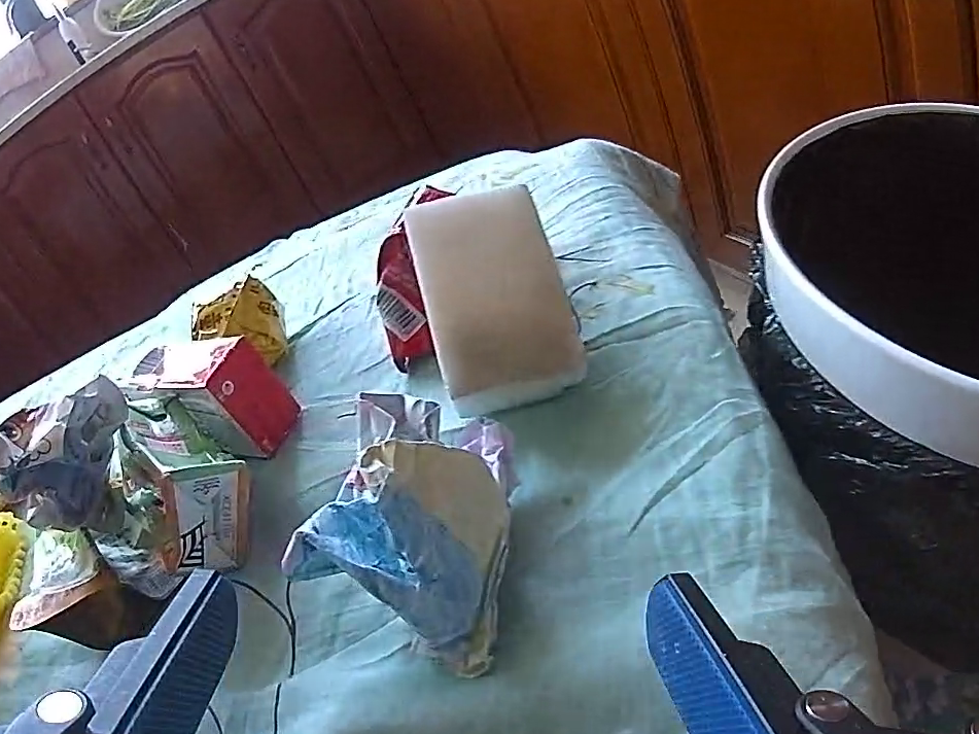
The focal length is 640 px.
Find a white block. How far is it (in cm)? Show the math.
Pixel: (496, 310)
Edges: (427, 316), (563, 282)
Apparent size = √((563 - 427)² + (316 - 282)²) = 140 px
Actual size ≈ 4.9 cm
Distance = focal length × actual size / apparent size = 640 × 4.9 / 140 = 22.4 cm
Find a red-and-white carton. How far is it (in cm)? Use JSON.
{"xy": [239, 392], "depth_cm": 26.2}
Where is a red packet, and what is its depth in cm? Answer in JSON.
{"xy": [398, 300], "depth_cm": 28.1}
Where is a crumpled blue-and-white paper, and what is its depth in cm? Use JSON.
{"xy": [414, 536], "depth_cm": 15.5}
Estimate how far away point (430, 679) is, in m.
0.163
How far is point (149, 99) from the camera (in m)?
1.248
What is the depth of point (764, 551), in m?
0.151
